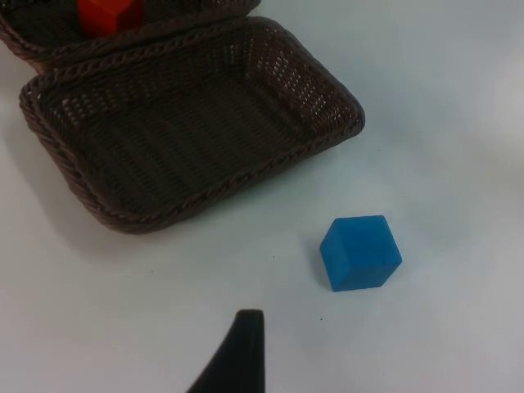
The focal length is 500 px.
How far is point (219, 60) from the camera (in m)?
0.562
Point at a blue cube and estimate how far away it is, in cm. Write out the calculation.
Pixel: (360, 253)
Endpoints: (321, 256), (398, 248)
Size in the image = sqrt((398 - 321)^2 + (256 - 248)^2) = 77 px
Physical size ≈ 7.2 cm
Depth = focal length * physical size / size in the image = 500 * 7.2 / 77 = 46.8 cm
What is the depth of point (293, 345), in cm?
42.0
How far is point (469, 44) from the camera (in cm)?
75.3
